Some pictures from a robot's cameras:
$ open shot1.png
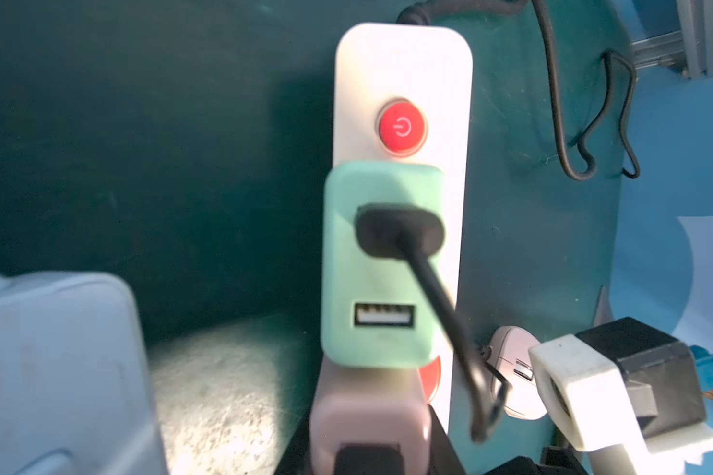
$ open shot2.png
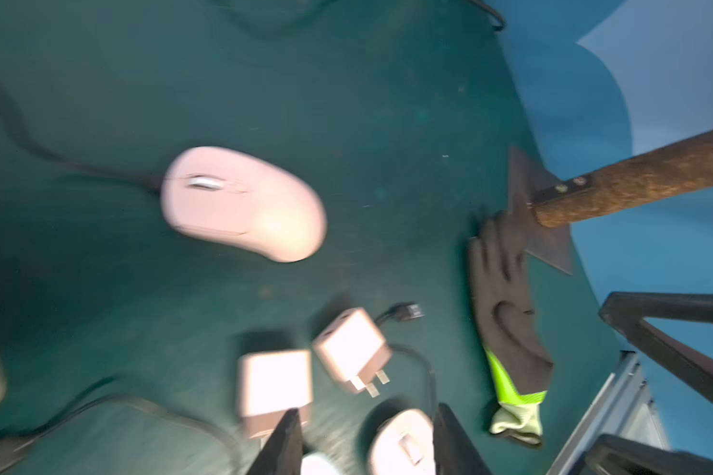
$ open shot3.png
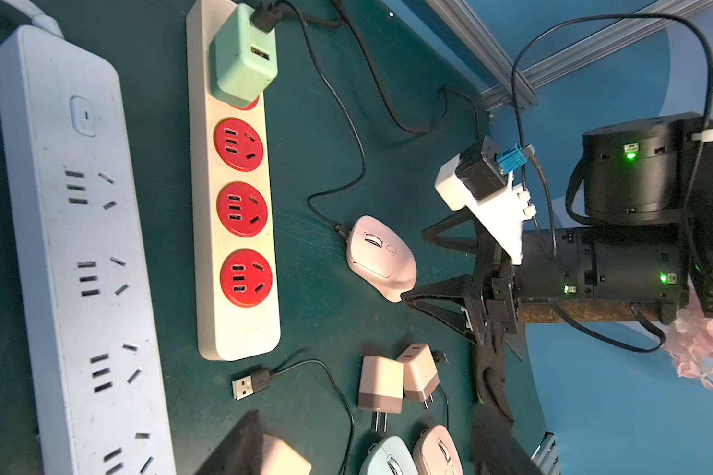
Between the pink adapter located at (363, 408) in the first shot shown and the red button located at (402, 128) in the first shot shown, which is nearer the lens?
The pink adapter is nearer.
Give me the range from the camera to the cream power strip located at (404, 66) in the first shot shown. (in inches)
I'd say 3.7 in.
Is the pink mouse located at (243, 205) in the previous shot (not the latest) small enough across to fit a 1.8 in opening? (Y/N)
N
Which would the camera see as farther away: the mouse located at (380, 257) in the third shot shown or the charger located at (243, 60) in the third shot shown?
I think the mouse.
